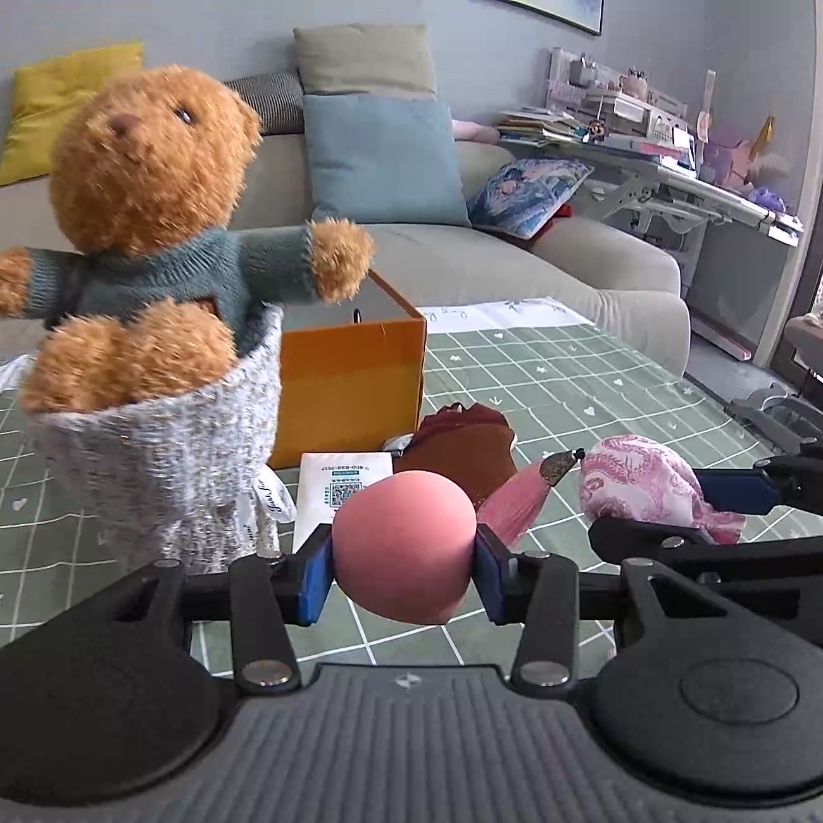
Prompt: If the pink patterned satin pouch @ column 635, row 478 and the pink ball @ column 403, row 535 swapped places, which one would move leftward in the picture, the pink patterned satin pouch @ column 635, row 478 or the pink ball @ column 403, row 535?
Response: the pink patterned satin pouch

Prompt: If the teal plush doll @ column 146, row 313 tows the pink patterned satin pouch @ column 635, row 478 behind it, which way is the pair heading in the image, left or right?
Response: left

Prompt: With the origin at the teal plush doll @ column 146, row 313 and x increasing to the right in the image, is the pink ball @ column 403, row 535's x coordinate negative or positive?
Response: positive

Prompt: A caption banner slides in from one edge of the photo. From which edge, top or bottom, must it come to cover the teal plush doll @ column 146, row 313 before the pink patterned satin pouch @ column 635, row 478?
Response: top

Prompt: With one ping from a sonar on the camera, would it pick up the echo off the pink patterned satin pouch @ column 635, row 478 before the one off the pink ball @ column 403, row 535?
Response: no

Prompt: Which has less clearance from the photo's top edge, the teal plush doll @ column 146, row 313 or the pink ball @ column 403, row 535?
Response: the teal plush doll

